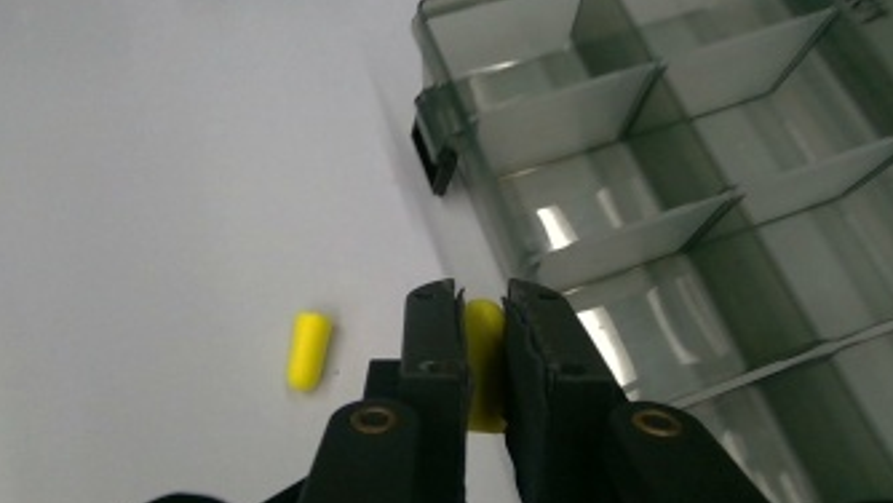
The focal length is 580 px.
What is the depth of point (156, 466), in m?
0.185
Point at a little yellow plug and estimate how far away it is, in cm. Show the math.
Pixel: (314, 325)
Endpoints: (303, 391), (314, 315)
Span in the image = sqrt((314 - 303)**2 + (391 - 315)**2) = 77 px
Actual span ~ 2.4 cm
Distance = focal length * actual span / span in the image = 580 * 2.4 / 77 = 18.1 cm
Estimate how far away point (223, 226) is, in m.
0.213
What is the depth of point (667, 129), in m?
0.186
